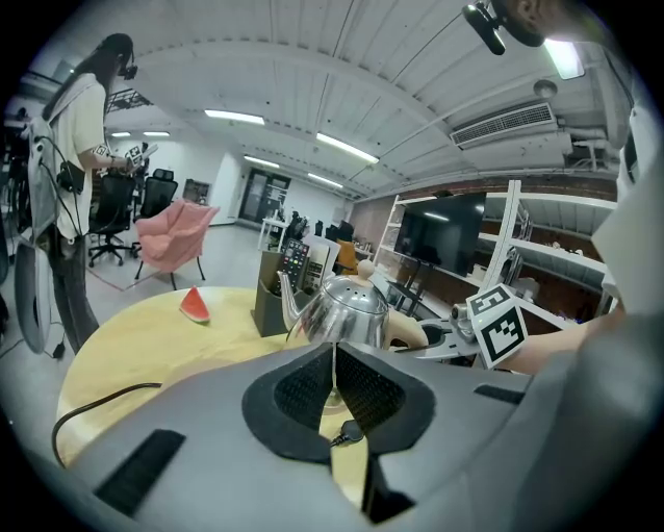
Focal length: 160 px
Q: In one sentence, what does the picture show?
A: A wide-angle gripper view shows a metal kettle and a watermelon slice on a round table in a large workspace with people nearby.
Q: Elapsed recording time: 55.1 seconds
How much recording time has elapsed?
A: The elapsed recording time is 55.1 seconds.
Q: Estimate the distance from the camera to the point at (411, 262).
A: about 2.06 m
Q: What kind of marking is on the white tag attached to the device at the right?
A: A black and white square marker pattern
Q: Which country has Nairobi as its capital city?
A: Kenya
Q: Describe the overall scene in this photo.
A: A gripper's view shows a round yellow table holding a shiny metal kettle, a slice of watermelon and a dark holder with a remote control. Behind it is a large bright room with a pink armchair, office chairs, white shelves and a big dark screen. One person stands at the left, and part of another person is visible at the right.
